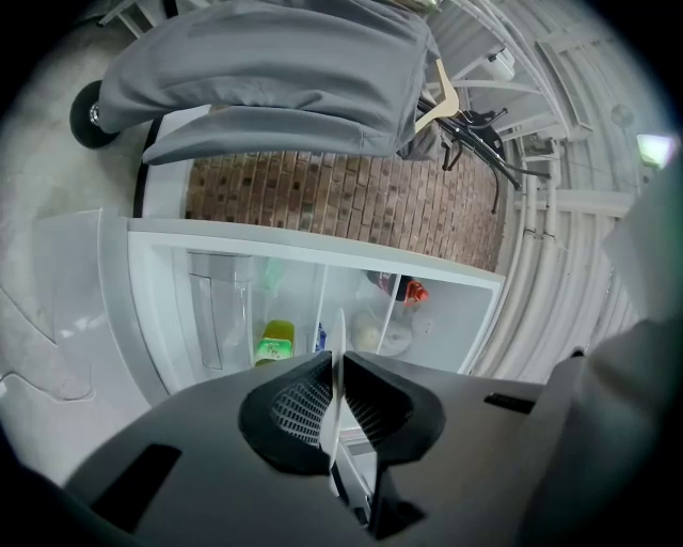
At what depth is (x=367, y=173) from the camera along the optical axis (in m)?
0.722

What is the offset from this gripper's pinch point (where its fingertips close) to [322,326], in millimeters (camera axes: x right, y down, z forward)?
(-79, 193, 599)

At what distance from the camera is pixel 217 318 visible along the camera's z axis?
0.305m

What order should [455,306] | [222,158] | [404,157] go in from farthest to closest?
[222,158]
[455,306]
[404,157]

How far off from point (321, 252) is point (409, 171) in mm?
857

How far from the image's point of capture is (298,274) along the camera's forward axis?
63.5cm

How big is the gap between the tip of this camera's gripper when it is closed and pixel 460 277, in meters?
0.292

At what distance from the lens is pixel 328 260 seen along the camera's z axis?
21.9cm

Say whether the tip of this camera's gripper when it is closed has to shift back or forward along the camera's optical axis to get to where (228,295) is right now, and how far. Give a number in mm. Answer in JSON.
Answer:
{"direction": "forward", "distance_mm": 193}

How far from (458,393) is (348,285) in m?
0.643

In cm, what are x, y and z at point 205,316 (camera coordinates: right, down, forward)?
(-30.1, 10.1, 29.7)

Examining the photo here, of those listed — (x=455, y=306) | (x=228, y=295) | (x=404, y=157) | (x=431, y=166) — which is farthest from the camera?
(x=431, y=166)

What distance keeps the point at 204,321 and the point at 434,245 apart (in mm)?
1095

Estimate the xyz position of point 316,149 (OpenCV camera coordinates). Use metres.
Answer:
(-0.045, -0.251, 0.279)

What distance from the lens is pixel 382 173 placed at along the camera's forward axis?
734 millimetres

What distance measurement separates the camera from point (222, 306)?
30.3cm

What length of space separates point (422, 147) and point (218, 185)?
0.841 m

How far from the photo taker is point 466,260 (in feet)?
3.157

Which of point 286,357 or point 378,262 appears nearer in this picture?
point 378,262

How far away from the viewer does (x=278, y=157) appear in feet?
2.073

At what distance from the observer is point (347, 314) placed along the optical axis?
28.34 inches

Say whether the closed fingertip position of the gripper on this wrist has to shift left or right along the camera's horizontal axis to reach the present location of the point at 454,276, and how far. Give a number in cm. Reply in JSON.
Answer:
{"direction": "right", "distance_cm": 21.5}

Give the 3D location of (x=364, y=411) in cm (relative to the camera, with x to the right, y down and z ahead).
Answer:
(1.6, 8.4, 7.9)

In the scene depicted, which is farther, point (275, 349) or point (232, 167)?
point (232, 167)

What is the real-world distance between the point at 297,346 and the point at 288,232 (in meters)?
0.530

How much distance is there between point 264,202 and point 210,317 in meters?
0.564
